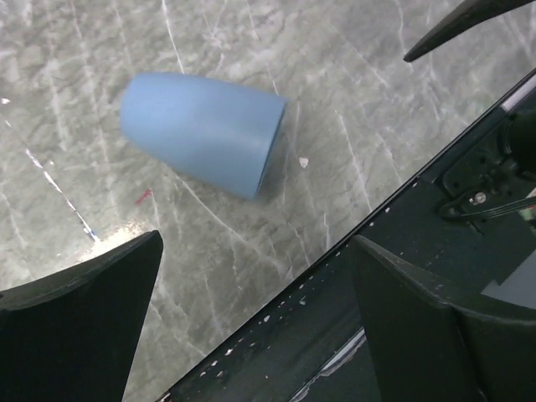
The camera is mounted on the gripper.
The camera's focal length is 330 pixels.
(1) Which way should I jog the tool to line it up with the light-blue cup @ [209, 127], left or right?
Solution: Left.
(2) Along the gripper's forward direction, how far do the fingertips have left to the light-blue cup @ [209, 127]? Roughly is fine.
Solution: 9 cm.
